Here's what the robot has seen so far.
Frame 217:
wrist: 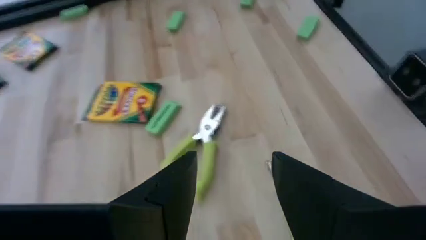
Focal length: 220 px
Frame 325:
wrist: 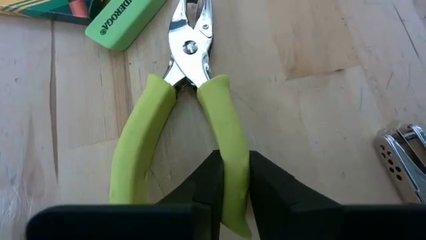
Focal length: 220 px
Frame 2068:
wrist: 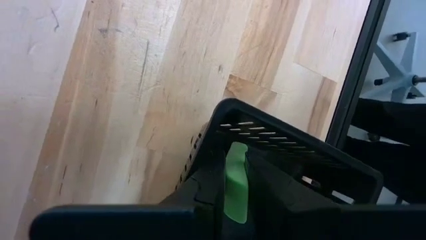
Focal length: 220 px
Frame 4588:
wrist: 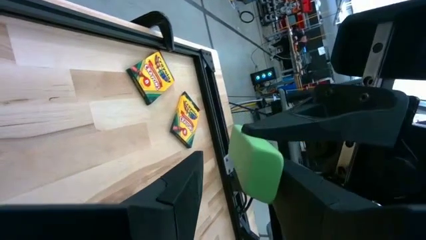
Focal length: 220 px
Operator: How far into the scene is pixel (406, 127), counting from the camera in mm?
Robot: About 124 millimeters.
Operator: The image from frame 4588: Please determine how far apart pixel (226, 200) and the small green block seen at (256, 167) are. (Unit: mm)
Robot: Around 550 millimeters.
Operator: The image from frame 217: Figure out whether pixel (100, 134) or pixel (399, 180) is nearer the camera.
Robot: Pixel (399, 180) is closer.
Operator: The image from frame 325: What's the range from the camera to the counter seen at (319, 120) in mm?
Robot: I'd estimate 112 millimeters.
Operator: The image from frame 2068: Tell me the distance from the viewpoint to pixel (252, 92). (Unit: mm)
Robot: Its depth is about 150 millimeters.
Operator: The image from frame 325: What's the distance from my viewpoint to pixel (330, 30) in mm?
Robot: 123 millimeters from the camera.
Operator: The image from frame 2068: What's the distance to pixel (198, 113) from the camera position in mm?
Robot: Its depth is about 140 millimeters.
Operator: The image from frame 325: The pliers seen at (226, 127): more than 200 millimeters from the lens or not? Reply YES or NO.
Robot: NO
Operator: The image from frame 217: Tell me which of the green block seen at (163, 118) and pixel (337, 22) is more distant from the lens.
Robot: Pixel (337, 22) is deeper.
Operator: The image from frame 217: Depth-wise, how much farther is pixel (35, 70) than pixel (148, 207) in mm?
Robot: Estimated 351 millimeters.
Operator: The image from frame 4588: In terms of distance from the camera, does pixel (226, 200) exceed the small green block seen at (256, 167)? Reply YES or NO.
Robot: YES
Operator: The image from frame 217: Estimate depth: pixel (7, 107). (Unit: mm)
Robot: Close to 364 millimeters.
